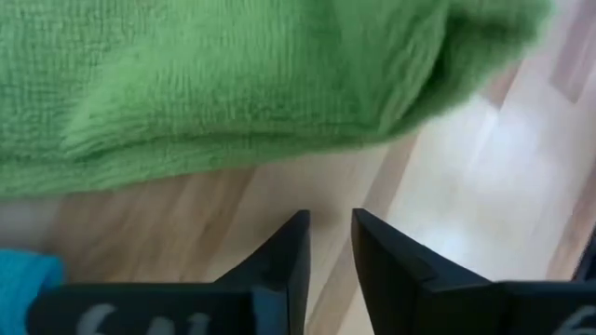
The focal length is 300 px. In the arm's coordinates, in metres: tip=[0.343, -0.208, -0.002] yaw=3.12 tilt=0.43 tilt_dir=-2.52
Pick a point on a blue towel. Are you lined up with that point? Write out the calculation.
Blue towel: at (32, 271)
Going straight down, the gripper lands at: (321, 219)
Gap right in the picture ~ -0.085 m
Gap up in the picture ~ -0.003 m
Picture right, in the arm's axes = (cos(yaw), sin(yaw)) = (cos(3.12), sin(3.12)) = (-1.000, 0.022)
Picture up, in the arm's axes = (-sin(yaw), cos(yaw)) = (-0.022, -1.000)
Move = gap right * picture right + gap up * picture up = -0.085 * (-1.000, 0.022) + (-0.003) * (-0.022, -1.000) = (0.085, 0.001) m
Target = tip + move = (0.343, -0.208) + (0.085, 0.001) = (0.428, -0.207) m
Distance to move = sqrt(0.085**2 + 0.001**2) = 0.085 m
Lined up (within 0.02 m)? 0.085 >= 0.02, so no
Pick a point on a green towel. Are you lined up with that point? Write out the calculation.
Green towel: at (158, 88)
Going straight down, the gripper lands at: (321, 219)
Gap right in the picture ~ -0.054 m
Gap up in the picture ~ 0.045 m
Picture right, in the arm's axes = (cos(yaw), sin(yaw)) = (cos(3.12), sin(3.12)) = (-1.000, 0.022)
Picture up, in the arm's axes = (-sin(yaw), cos(yaw)) = (-0.022, -1.000)
Move = gap right * picture right + gap up * picture up = -0.054 * (-1.000, 0.022) + 0.045 * (-0.022, -1.000) = (0.053, -0.046) m
Target = tip + move = (0.343, -0.208) + (0.053, -0.046) = (0.396, -0.254) m
Distance to move = sqrt(0.053**2 + (-0.046)**2) = 0.070 m
Lined up (within 0.02 m)? 0.070 >= 0.02, so no
